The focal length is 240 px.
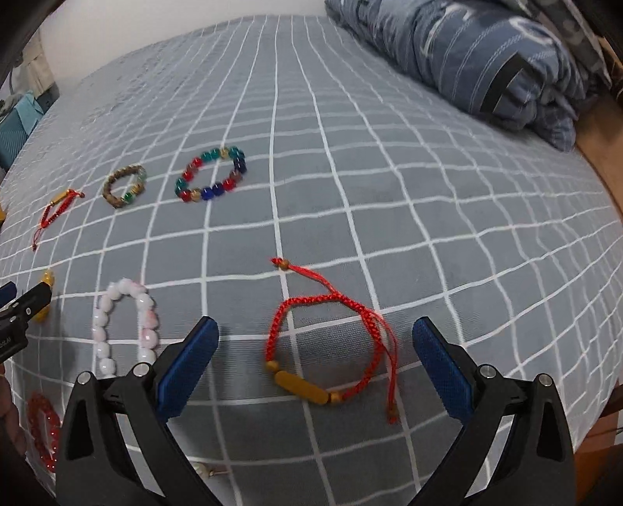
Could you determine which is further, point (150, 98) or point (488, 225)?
point (150, 98)

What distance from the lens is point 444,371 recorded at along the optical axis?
7.5 centimetres

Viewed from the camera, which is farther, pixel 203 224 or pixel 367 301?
pixel 203 224

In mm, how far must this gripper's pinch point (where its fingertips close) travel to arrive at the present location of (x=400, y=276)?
55

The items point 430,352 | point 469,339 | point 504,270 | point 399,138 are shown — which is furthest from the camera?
point 399,138

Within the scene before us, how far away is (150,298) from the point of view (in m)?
0.12

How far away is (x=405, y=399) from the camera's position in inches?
4.17

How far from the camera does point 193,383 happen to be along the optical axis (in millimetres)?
78

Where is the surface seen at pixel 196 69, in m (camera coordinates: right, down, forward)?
(-0.293, -0.443, 0.391)

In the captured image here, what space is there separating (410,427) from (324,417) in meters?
0.05

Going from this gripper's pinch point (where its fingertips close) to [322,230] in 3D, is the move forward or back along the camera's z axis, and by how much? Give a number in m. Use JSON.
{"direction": "forward", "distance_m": 0.025}

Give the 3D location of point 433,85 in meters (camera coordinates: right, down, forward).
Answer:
(0.232, -0.340, 0.354)

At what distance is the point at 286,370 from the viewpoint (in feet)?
0.37

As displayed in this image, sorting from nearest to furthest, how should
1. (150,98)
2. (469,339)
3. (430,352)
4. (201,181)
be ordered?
(430,352), (469,339), (201,181), (150,98)

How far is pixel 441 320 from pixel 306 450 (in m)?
0.11

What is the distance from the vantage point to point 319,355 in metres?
0.12

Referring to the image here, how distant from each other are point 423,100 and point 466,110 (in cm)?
8.7

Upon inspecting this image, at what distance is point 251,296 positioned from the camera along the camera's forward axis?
0.13 metres

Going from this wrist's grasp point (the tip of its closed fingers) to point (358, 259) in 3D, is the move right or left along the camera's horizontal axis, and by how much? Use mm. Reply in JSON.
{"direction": "right", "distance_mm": 24}

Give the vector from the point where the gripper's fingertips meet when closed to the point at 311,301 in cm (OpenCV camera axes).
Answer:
(-0.5, -1.0, 0.2)

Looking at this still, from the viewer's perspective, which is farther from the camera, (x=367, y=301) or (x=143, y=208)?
(x=143, y=208)

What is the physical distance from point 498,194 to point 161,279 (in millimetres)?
288

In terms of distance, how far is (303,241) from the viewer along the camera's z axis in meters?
0.15

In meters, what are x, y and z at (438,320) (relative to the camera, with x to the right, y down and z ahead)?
(0.071, 0.040, 0.127)

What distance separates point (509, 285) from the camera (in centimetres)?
13.5

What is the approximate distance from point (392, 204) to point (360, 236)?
0.125 feet

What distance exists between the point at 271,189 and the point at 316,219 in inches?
1.73
